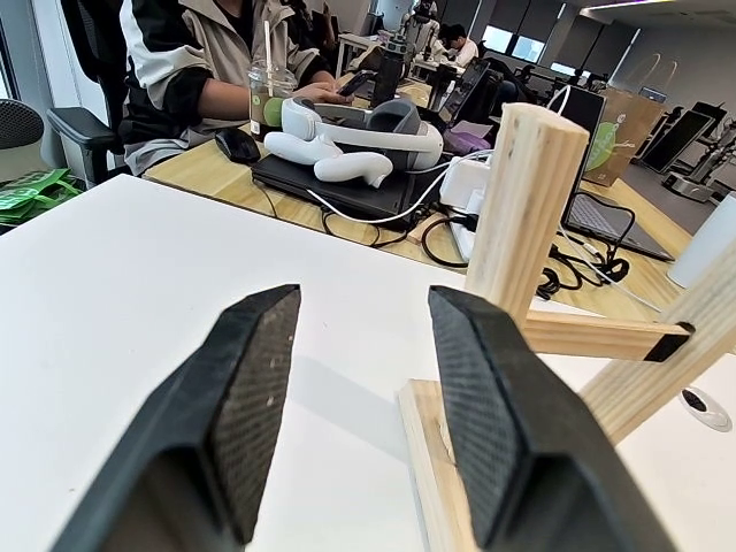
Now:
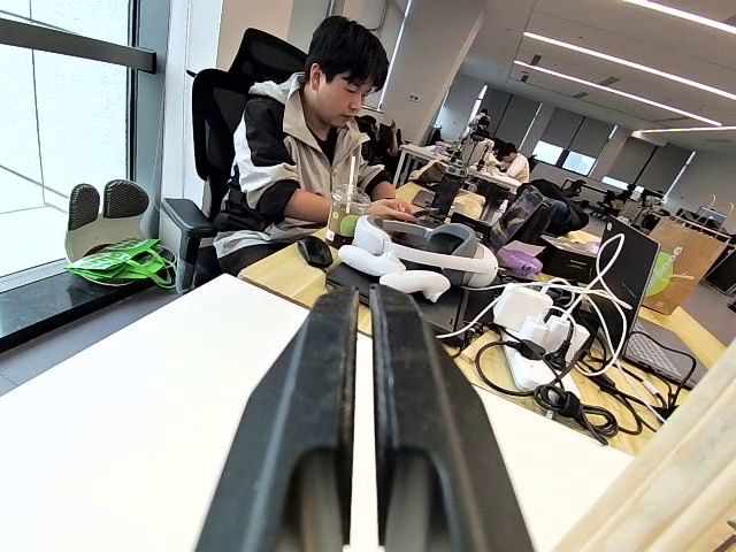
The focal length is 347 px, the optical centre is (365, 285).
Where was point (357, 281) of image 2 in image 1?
[288, 172]
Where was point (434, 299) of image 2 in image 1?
[376, 184]
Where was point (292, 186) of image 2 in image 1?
[202, 75]
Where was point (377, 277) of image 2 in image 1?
[311, 166]
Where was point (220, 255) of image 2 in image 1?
[135, 172]
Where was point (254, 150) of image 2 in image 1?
[146, 30]
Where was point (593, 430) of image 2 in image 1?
[538, 289]
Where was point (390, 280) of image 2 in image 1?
[325, 166]
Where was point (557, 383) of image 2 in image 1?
hidden
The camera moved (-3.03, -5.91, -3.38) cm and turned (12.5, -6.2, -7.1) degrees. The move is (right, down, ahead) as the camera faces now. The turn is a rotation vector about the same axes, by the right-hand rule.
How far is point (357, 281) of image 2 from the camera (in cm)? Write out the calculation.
Same point in image 1: (288, 172)
Lens distortion: small
Corrected for the turn = (288, 172) rotated by (-12.5, 6.2, 7.1) degrees = (338, 247)
Parallax in y = 247 − 281 = -34 px
Pixels from centre = 247 − 285 = -38 px
Depth = (focal length × move down − pixels from centre × move ahead) / parallax = (347 × (-5.91) − (-38) × (-3.38)) / (-34) = (-2050.77 − 128.44) / (-34) = -2179.21 / (-34) = 64.1 cm
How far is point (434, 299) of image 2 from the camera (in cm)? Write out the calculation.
Same point in image 1: (376, 184)
Lens distortion: small
Corrected for the turn = (376, 184) rotated by (-12.5, 6.2, 7.1) degrees = (420, 266)
Parallax in y = 266 − 299 = -33 px
Pixels from centre = 266 − 285 = -19 px
Depth = (focal length × move down − pixels from centre × move ahead) / parallax = (347 × (-5.91) − (-19) × (-3.38)) / (-33) = (-2050.77 − 64.22) / (-33) = -2114.99 / (-33) = 64.1 cm
